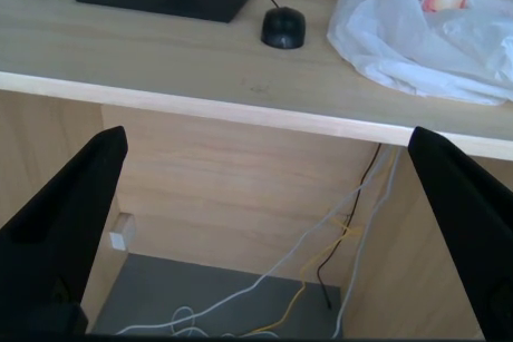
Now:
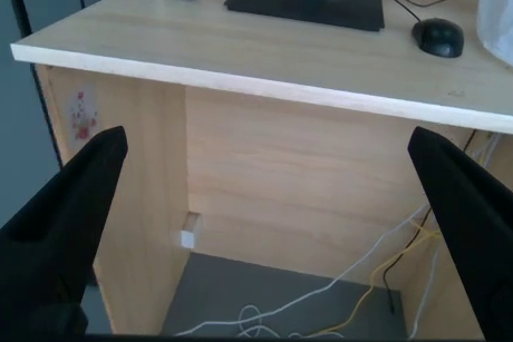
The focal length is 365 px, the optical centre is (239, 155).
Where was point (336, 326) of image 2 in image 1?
[270, 325]
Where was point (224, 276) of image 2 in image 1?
[159, 276]
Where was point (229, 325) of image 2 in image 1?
[160, 328]
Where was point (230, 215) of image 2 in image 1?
[160, 214]
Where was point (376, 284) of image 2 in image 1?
[308, 280]
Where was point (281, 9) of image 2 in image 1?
[130, 1]
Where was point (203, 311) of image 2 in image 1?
[134, 312]
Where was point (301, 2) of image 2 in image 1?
out of view
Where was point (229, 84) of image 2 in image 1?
[13, 81]
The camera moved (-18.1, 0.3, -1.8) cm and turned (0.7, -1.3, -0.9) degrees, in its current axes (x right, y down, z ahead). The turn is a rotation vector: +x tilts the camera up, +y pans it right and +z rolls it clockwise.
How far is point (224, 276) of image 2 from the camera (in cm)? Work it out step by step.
In image 1: (159, 276)
Lens distortion: small
Corrected for the turn = (159, 276) rotated by (-0.7, 1.3, 0.9) degrees = (165, 279)
Shift in x = 165 - 224 = -59 px
Pixels from centre = 165 - 239 = -74 px
Depth = (focal length * move right - pixels from centre * move ahead) / shift = (365 * (-18.1) - (-74) * (-1.8)) / (-59) = (-6606.5 - 133.2) / (-59) = -6739.7 / (-59) = 114.2 cm
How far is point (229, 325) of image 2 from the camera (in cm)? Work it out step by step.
In image 1: (160, 328)
Lens distortion: small
Corrected for the turn = (160, 328) rotated by (-0.7, 1.3, 0.9) degrees = (165, 331)
Shift in x = 165 - 229 = -64 px
Pixels from centre = 165 - 239 = -74 px
Depth = (focal length * move right - pixels from centre * move ahead) / shift = (365 * (-18.1) - (-74) * (-1.8)) / (-64) = (-6606.5 - 133.2) / (-64) = -6739.7 / (-64) = 105.3 cm
